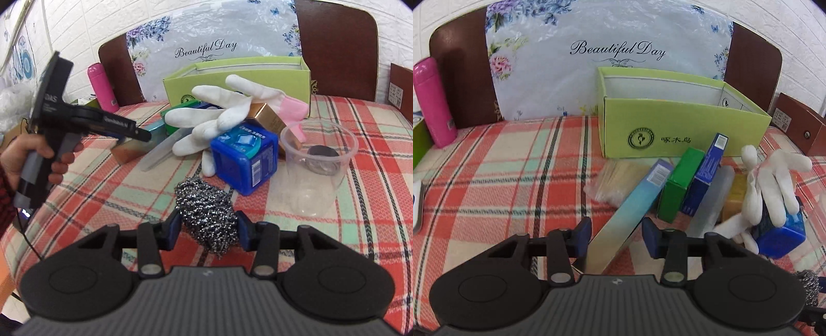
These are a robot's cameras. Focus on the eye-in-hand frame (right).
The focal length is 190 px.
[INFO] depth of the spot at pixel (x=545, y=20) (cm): 22.6
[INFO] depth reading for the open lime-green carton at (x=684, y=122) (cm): 22.7
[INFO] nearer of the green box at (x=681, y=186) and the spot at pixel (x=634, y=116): green box at (x=681, y=186)
